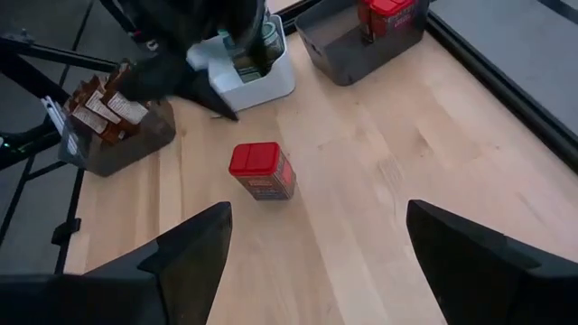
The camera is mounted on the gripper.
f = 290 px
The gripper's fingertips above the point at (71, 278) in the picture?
Yes
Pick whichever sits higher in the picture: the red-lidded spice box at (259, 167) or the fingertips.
The red-lidded spice box at (259, 167)
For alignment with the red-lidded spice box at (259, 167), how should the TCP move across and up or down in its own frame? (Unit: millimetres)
Left: 47 mm, down: 77 mm
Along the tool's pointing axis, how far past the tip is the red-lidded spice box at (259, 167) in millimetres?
About 241 mm
